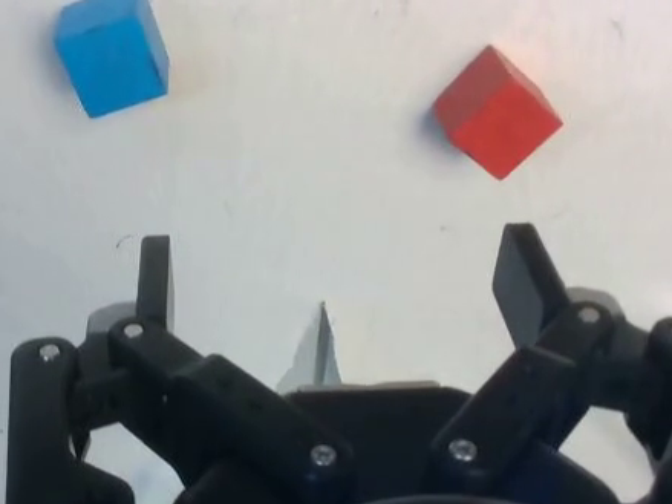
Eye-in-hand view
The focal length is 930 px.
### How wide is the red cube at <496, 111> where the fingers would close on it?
6.7 cm

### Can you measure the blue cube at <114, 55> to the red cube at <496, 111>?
22.3 cm

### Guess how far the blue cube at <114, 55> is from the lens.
51.5 cm

